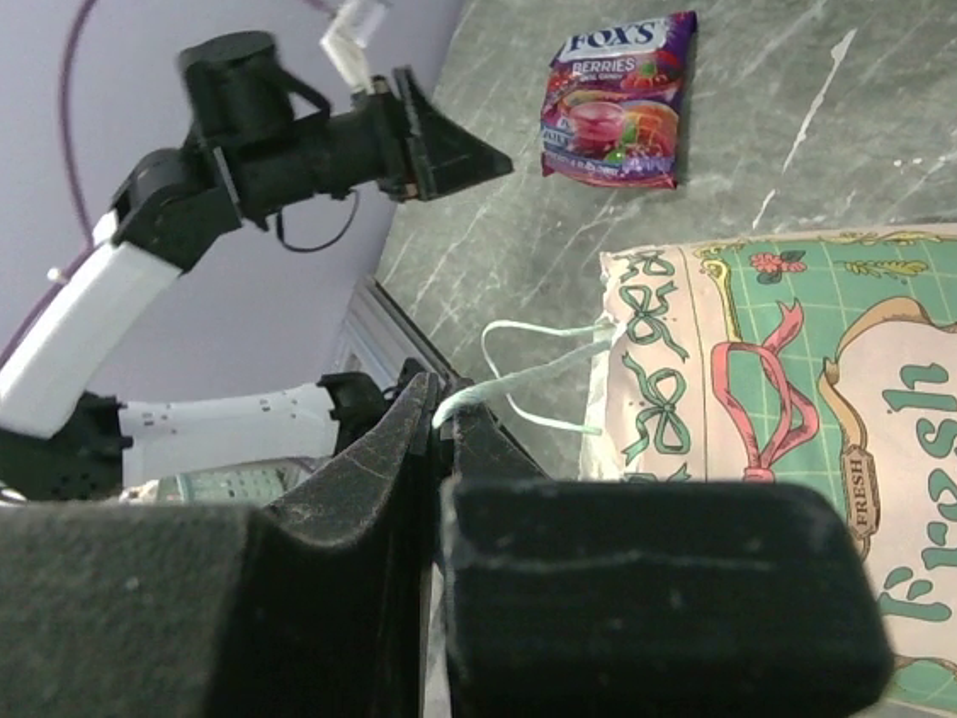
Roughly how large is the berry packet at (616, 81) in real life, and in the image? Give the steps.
Actual size ≈ 13.6 cm
Endpoints: (604, 186), (624, 24)
Apparent size = √((624 - 604)² + (186 - 24)²) = 163 px
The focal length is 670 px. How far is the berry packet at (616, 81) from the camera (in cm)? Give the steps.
Distance from the camera = focal length × actual size / apparent size = 670 × 13.6 / 163 = 55.9 cm
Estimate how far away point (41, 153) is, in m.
0.70
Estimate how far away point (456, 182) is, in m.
0.52
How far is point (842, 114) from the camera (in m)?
0.44
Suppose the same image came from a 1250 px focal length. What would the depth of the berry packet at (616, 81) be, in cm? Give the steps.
Distance from the camera = focal length × actual size / apparent size = 1250 × 13.6 / 163 = 104.3 cm
